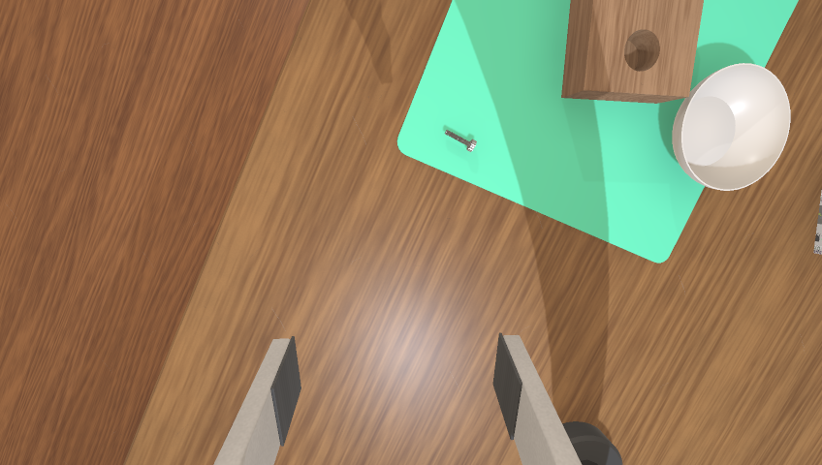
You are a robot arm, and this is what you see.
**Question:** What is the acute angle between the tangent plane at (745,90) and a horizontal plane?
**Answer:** 49°

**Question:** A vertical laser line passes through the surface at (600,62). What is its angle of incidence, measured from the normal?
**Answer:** 0°

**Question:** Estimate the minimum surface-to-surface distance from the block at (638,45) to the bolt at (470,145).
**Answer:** 8.0 cm

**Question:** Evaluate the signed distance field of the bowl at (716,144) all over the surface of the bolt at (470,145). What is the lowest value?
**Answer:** 15.9 cm

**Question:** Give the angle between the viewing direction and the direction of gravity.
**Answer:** 13°

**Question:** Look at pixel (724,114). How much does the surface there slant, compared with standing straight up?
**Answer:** 90°

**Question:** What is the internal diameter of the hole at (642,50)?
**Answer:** 2.9 cm

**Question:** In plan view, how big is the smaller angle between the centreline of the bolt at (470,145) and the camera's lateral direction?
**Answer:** 26°

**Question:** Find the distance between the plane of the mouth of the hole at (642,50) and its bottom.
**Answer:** 2.2 cm

